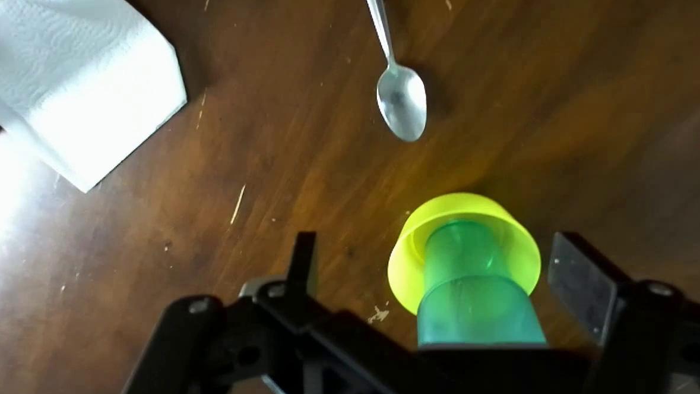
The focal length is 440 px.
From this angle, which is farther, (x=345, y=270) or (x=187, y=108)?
(x=345, y=270)

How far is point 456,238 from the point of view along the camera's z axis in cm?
33.3

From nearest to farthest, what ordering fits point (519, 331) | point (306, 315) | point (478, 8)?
1. point (306, 315)
2. point (519, 331)
3. point (478, 8)

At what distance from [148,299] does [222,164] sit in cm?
19.7

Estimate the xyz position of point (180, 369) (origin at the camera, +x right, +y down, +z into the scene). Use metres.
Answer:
(-0.034, 0.034, 0.087)

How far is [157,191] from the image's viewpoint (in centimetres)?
39.6

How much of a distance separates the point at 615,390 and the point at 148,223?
1.364 feet

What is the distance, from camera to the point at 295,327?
0.10m

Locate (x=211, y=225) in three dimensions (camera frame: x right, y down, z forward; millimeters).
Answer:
(-130, 27, 410)

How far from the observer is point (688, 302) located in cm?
11.6

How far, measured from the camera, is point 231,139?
14.23 inches

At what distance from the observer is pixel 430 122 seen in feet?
1.11

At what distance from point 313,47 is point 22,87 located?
0.781 ft

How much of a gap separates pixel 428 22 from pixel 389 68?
0.04 metres

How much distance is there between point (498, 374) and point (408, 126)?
0.26 metres

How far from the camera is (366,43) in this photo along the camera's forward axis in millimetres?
312

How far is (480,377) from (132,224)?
0.41m

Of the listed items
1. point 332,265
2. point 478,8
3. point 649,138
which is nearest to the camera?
point 478,8

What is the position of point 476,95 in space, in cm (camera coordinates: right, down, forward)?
(9.4, -7.5, 32.4)

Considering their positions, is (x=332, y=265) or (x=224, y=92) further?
(x=332, y=265)

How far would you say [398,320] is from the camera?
44.9 centimetres

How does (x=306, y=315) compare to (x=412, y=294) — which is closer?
(x=306, y=315)

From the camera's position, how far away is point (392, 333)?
1.504 feet
